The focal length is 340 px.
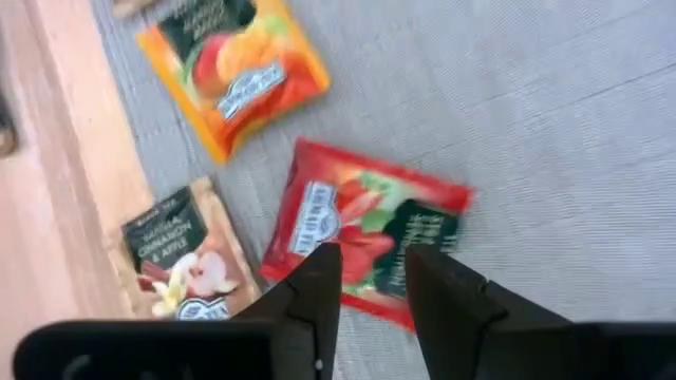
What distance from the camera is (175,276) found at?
16.3cm

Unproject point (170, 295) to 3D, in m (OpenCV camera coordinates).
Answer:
(-0.082, 0.050, 0.163)

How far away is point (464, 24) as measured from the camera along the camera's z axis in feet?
0.467

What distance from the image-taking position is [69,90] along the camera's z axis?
6.82 inches

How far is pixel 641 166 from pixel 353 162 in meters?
0.114

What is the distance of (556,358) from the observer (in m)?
0.042

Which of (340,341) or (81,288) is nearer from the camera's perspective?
(340,341)

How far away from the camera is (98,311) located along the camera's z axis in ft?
0.563

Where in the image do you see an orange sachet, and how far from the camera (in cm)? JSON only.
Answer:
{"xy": [235, 74], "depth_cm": 15.4}

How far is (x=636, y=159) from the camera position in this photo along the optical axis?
0.133 m

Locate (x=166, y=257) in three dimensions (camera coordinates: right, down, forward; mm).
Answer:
(-85, 32, 164)

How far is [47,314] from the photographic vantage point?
17.9 centimetres

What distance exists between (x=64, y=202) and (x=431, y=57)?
195 mm

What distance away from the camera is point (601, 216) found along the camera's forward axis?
0.445ft

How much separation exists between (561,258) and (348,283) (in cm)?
8.8

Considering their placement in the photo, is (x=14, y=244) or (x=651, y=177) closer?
(x=651, y=177)

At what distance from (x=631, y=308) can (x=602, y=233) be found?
0.032 metres

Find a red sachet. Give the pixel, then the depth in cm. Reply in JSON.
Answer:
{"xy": [364, 226], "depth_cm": 14.4}
